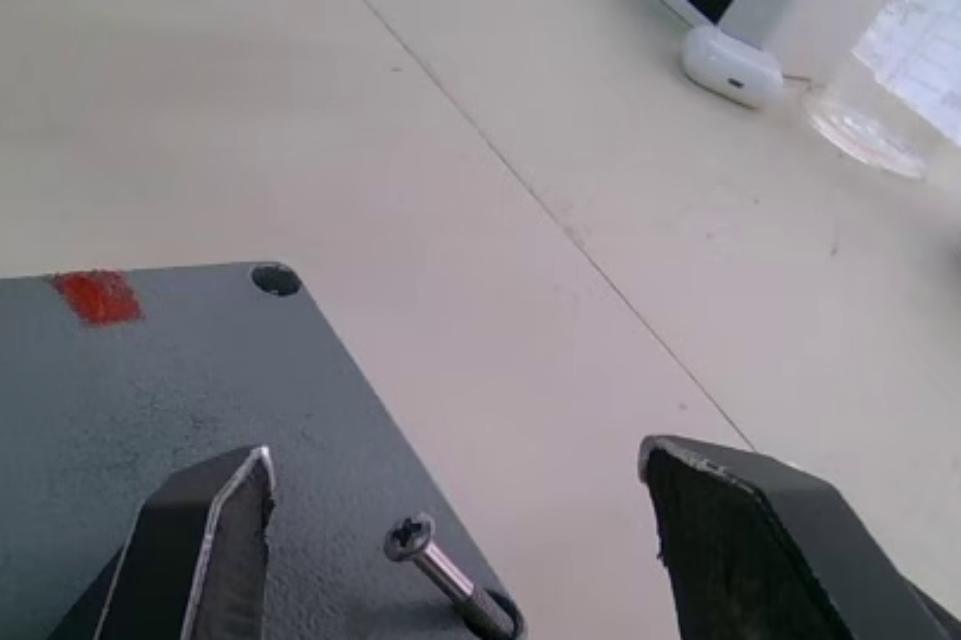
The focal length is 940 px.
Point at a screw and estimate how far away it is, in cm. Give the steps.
Pixel: (488, 612)
Endpoints: (396, 524), (510, 639)
Apparent span = √((510 - 396)² + (639 - 524)²) = 162 px
Actual span ≈ 2.0 cm
Distance = focal length · actual span / apparent span = 940 · 2.0 / 162 = 11.6 cm
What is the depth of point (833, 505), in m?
0.07
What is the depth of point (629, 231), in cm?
33.3
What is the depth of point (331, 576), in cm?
11.2
